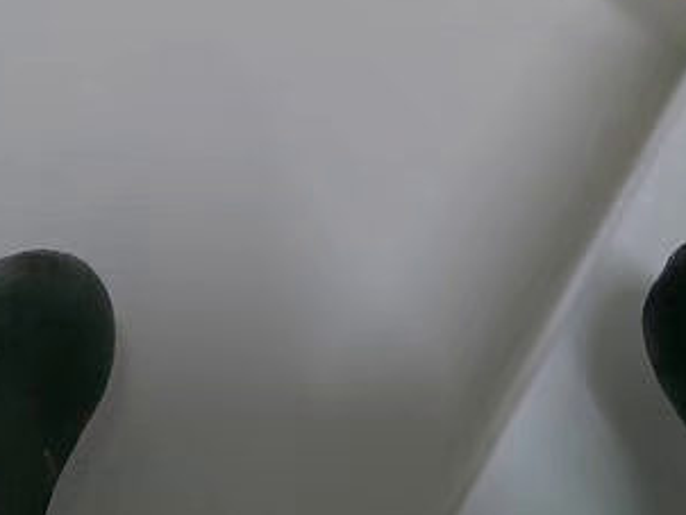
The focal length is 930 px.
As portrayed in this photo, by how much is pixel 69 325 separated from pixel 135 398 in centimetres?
2.2

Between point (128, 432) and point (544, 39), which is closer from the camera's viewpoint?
point (128, 432)

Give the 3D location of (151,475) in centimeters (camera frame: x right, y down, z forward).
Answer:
(-2.1, 2.4, 10.3)

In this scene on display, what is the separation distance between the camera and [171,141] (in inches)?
5.47

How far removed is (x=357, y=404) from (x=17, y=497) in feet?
0.151

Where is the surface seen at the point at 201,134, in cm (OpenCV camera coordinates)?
(-2.1, -1.9, 14.0)

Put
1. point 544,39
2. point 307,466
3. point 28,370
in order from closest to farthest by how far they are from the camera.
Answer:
point 28,370, point 307,466, point 544,39

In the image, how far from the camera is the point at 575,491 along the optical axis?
10.2 centimetres

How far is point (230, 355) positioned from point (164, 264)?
0.057ft

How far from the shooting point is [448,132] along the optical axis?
0.141 metres

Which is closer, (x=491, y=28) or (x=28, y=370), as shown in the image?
(x=28, y=370)

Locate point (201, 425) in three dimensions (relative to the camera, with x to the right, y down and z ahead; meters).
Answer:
(-0.016, 0.020, 0.108)

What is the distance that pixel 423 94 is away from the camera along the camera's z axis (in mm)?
146

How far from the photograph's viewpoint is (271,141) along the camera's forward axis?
0.457ft

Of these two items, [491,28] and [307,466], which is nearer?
[307,466]

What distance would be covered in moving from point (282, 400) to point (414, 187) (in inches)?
1.56

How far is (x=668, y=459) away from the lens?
10.1cm

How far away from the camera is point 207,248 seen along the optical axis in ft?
0.413

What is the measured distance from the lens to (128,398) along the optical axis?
110mm

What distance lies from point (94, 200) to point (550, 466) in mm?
72

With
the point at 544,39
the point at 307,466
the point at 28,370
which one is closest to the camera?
the point at 28,370

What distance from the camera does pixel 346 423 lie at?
0.358 ft
